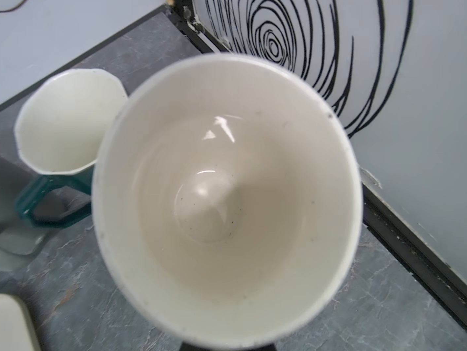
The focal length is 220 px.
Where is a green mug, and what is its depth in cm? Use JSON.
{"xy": [67, 114], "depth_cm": 18.1}
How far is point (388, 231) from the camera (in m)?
0.248
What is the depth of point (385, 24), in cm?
16.9
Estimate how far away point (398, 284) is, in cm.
20.7
